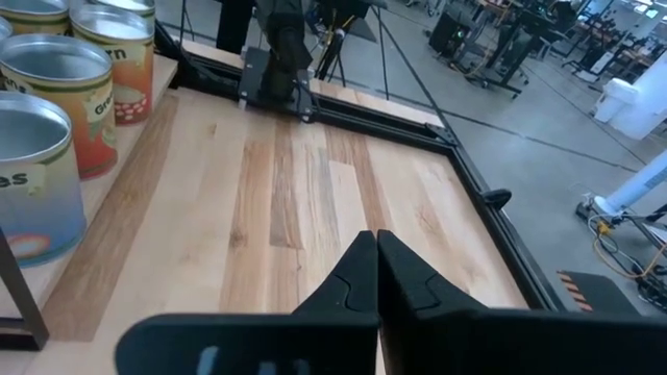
Prompt: Checking: how far is pixel (126, 315) from my camera right now, in cm? Answer in a sentence.
Response: The depth is 27.2 cm.

Prompt: How far is pixel (294, 71) from where the picture was taken, in cm? Answer in a sentence.
Response: It's about 53.2 cm away.

Prompt: I'm trying to figure out if pixel (387, 122) or pixel (627, 289) is closer to the camera. Which? Tell me briefly.
Response: Pixel (387, 122), by the look of it.

Prompt: What's the range from the camera to pixel (650, 71), in cm? Tell me briefly.
Response: 446.0 cm.

Prompt: Looking at this photo, what's the depth of pixel (538, 24), in cm? Tell me briefly.
Response: Depth: 411.0 cm.

Prompt: Quick one: depth of pixel (199, 310), in cm? Tell me briefly.
Response: About 29.7 cm from the camera.

